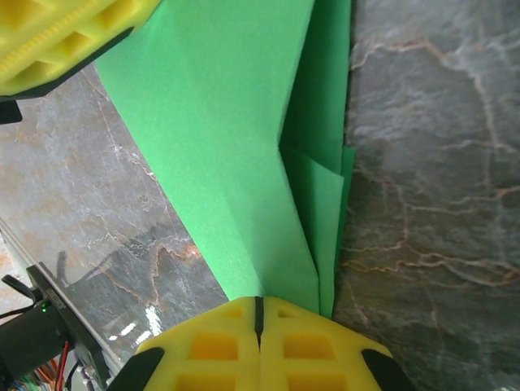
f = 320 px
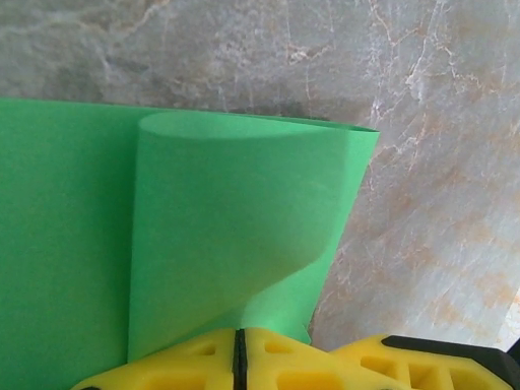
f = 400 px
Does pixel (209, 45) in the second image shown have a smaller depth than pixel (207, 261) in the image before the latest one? yes
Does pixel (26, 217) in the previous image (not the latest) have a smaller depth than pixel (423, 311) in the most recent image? no
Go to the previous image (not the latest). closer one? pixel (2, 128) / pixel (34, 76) pixel (34, 76)
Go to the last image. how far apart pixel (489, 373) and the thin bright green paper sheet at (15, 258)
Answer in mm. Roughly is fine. 126
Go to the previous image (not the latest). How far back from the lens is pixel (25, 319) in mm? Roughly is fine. 345
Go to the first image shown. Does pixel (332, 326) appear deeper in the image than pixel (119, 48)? no
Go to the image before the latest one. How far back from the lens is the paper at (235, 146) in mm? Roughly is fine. 75
